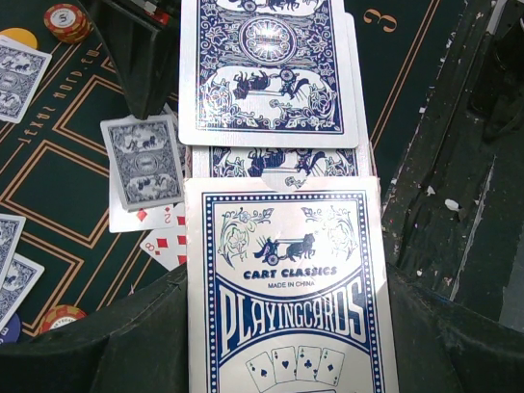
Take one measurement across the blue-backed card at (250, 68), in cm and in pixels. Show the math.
Real size ≈ 6.2 cm
Opposite edges: (181, 68), (350, 68)
Size in the image = 350 - 181 = 169 px
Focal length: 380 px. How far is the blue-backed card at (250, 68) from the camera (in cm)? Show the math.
Distance = focal length * real size / size in the image = 380 * 6.2 / 169 = 13.9 cm
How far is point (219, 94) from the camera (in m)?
0.13
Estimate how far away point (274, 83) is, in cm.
13.6
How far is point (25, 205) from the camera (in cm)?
37.2
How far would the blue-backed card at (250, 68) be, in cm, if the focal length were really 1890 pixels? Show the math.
Distance = focal length * real size / size in the image = 1890 * 6.2 / 169 = 69.3 cm
